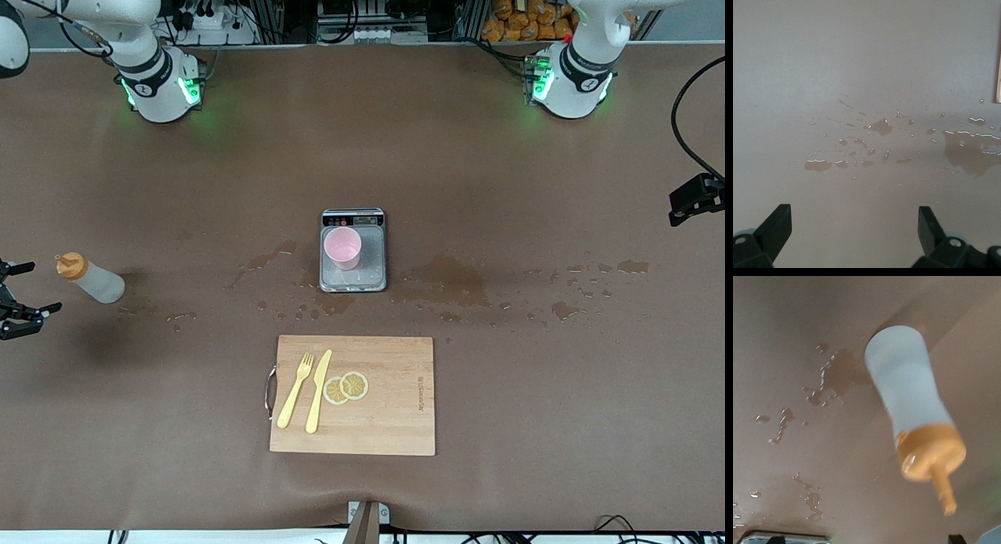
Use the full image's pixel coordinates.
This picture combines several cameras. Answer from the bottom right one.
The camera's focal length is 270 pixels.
need to line up on the sauce at (909, 417), how much each way
Measure in centimetres.
Answer: 3.0 right / 7.0 up
Still short of the sauce at (909, 417) after the jaws advance 8 cm straight ahead? (yes/no)
Answer: No
